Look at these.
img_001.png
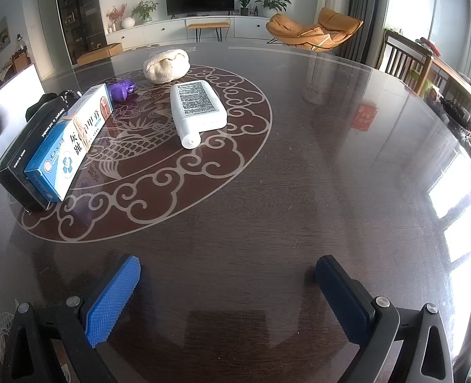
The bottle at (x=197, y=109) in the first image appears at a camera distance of 0.166 m.
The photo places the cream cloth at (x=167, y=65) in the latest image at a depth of 0.203 m.
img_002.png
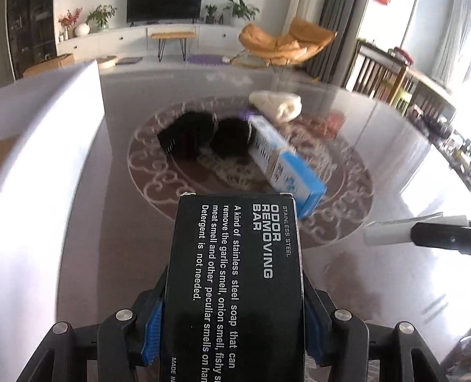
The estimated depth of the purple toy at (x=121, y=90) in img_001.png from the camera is 0.200 m.
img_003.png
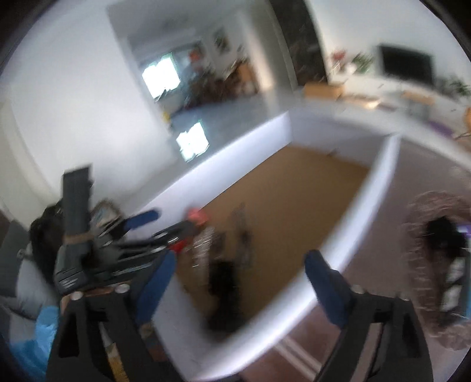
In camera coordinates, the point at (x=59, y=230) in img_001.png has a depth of 0.108 m.
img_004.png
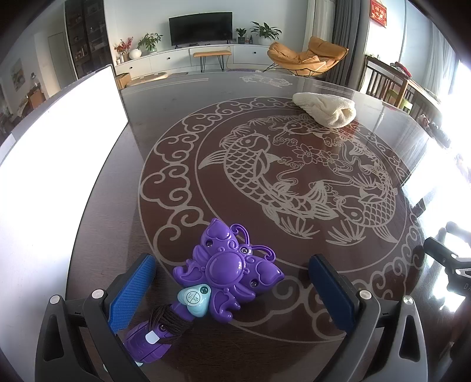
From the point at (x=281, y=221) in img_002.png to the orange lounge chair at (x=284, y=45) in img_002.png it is 1.941 m.
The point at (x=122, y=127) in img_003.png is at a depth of 1.050 m.
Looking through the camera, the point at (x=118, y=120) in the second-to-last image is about 1.012 m away.
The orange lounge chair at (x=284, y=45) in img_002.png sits 1.579 m from the camera.
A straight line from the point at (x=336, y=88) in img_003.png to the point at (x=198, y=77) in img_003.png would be 3.232 m long.
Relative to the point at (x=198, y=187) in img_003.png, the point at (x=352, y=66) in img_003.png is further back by 1.228 m.
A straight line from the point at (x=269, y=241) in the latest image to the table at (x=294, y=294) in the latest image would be 0.038 m long.
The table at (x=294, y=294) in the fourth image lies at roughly 0.091 m from the camera.
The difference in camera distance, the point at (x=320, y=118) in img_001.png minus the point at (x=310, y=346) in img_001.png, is 0.119 m.
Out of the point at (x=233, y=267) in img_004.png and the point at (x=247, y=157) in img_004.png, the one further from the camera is the point at (x=247, y=157) in img_004.png.
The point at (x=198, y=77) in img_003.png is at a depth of 3.593 m.
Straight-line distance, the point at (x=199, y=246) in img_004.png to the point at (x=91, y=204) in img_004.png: 0.120 m.
